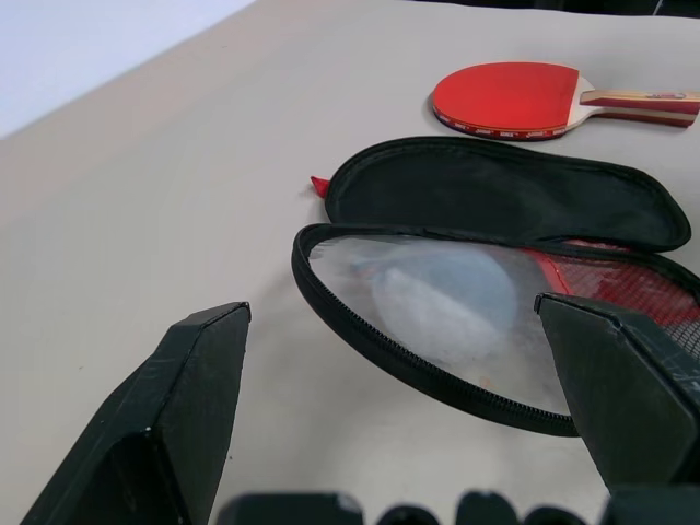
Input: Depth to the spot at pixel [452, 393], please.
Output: approximately 11.7cm
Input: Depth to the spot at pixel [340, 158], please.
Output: approximately 38.3cm
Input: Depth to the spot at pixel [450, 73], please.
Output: approximately 48.3cm
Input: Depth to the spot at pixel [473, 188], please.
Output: approximately 34.0cm
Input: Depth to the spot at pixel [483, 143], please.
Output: approximately 37.4cm
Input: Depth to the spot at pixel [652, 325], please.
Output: approximately 7.4cm
